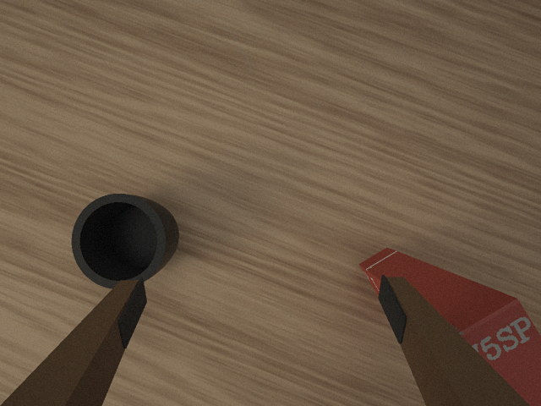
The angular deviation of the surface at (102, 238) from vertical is 7°.
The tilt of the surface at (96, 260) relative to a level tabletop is 87°.
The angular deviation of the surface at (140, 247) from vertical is 90°.
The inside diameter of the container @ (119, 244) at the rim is 4.2cm.
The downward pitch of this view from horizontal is 88°.
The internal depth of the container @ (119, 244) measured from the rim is 3.0cm.
